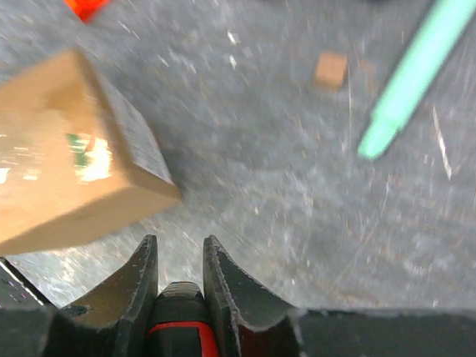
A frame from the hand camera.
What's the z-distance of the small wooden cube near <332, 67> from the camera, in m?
0.338 meters.
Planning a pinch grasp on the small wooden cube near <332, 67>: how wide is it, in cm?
2.8 centimeters.
